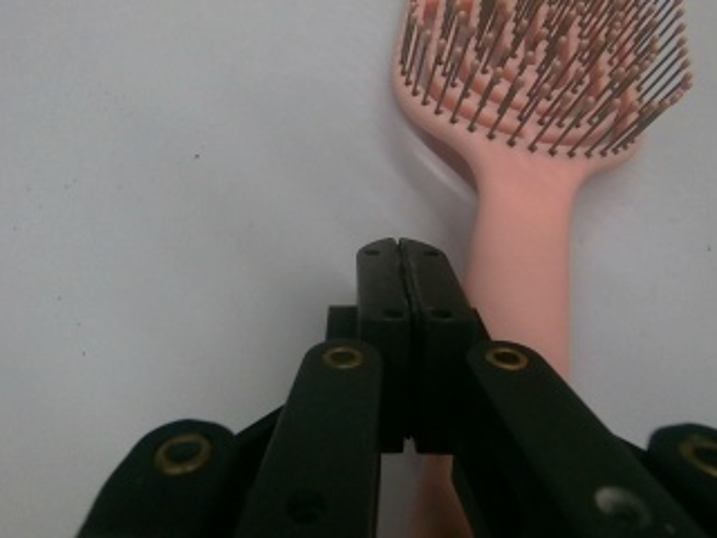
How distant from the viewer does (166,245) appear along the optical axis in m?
0.119

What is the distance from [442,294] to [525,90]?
6.5 cm

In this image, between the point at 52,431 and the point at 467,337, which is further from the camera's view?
the point at 52,431

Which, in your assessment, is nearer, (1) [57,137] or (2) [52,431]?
(2) [52,431]

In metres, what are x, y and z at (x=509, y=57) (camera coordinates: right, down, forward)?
(0.036, -0.051, 0.116)

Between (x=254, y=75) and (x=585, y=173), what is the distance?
0.093m

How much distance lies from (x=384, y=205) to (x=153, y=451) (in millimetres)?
87

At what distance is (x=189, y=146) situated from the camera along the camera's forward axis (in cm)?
12.9

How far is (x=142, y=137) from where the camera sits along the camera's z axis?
0.129m

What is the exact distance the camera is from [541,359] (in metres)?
0.068

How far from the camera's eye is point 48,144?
0.126m

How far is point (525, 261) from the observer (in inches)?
3.87

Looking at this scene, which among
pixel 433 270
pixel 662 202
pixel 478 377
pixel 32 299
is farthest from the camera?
pixel 662 202

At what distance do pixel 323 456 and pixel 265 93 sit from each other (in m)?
0.112

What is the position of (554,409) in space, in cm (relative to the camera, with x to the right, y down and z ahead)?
(2.4, 1.7, 5.9)

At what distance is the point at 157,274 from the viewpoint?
116mm

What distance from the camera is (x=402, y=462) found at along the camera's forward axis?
0.309 feet

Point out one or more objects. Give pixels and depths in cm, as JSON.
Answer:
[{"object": "handle", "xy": [523, 270], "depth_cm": 9.8}]
